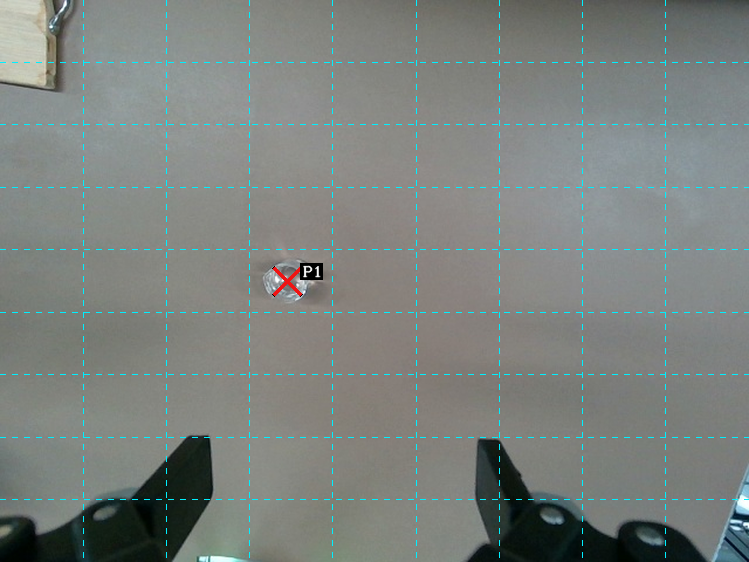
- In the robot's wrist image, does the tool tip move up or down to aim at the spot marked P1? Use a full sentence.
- Per the wrist feed, pointing the jaws at the spot marked P1 needs a move up.
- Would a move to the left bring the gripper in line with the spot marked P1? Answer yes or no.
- Yes.
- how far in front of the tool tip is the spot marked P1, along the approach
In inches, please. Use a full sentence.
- To be level with the spot marked P1, the gripper must still advance 17.0 in.
